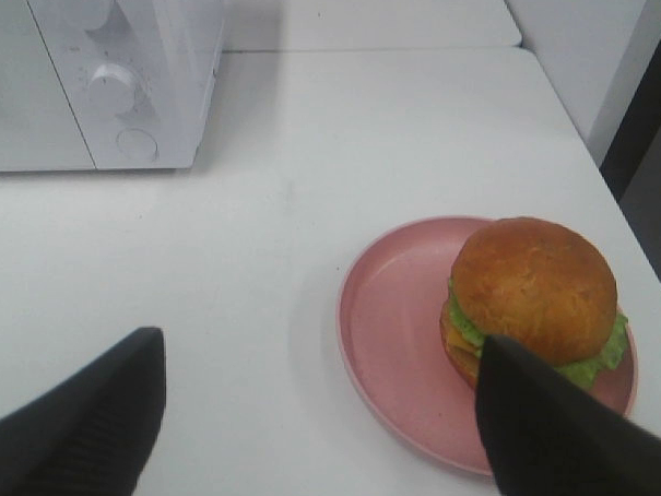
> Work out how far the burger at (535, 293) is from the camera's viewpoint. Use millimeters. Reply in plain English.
From the viewpoint of this photo, the burger at (535, 293) is 312 millimeters away.
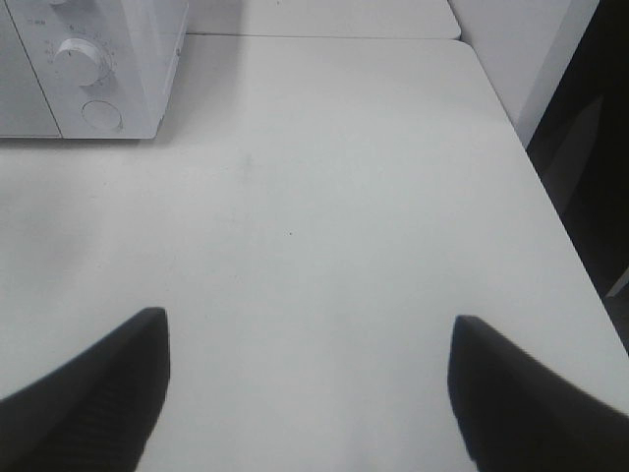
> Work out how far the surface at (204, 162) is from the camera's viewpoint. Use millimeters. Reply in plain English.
From the viewpoint of this photo, the surface at (204, 162) is 503 millimeters away.
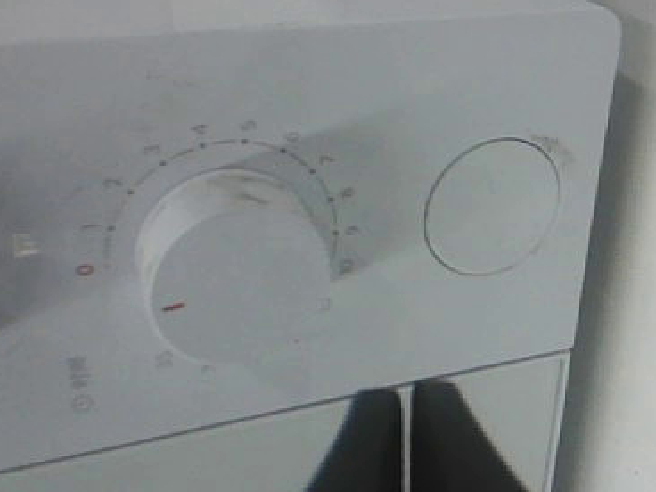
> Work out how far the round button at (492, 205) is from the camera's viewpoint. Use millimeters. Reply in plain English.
From the viewpoint of this photo, the round button at (492, 205) is 196 millimeters away.
